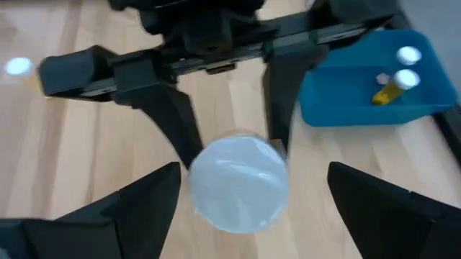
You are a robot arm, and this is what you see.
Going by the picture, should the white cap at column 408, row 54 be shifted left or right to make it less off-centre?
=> left
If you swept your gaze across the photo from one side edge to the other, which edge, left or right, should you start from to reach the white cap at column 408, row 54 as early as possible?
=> right
